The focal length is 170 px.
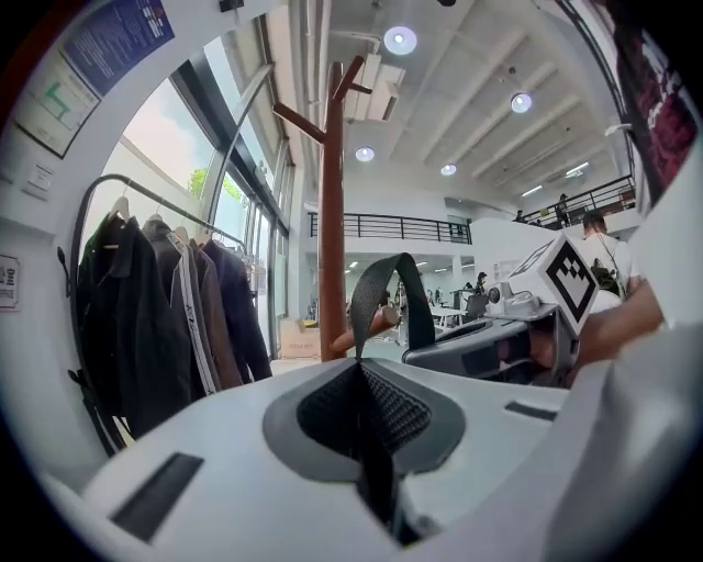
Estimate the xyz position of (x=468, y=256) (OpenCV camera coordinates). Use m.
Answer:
(4.337, -0.872, 5.471)

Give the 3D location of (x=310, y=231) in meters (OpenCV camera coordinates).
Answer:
(-1.329, -1.514, 4.972)

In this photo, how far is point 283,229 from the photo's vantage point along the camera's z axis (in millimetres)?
3373

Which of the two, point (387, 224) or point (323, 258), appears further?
point (387, 224)

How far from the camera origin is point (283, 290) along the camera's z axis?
350.5cm

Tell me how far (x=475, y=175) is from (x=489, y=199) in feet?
4.055

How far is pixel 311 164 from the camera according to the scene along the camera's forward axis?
13.493 ft

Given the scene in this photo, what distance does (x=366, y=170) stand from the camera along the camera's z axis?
4.919 m

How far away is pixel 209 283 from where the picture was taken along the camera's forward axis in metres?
0.493

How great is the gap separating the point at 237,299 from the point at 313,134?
0.691m

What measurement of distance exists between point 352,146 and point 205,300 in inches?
220.74

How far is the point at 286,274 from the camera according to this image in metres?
3.611

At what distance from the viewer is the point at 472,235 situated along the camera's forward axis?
217.42 inches

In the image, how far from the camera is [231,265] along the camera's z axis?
25.63 inches

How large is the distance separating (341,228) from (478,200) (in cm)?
792.7

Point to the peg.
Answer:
(377, 325)

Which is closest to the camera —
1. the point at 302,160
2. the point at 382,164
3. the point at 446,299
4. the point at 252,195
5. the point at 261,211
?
the point at 252,195

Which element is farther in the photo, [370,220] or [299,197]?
[370,220]
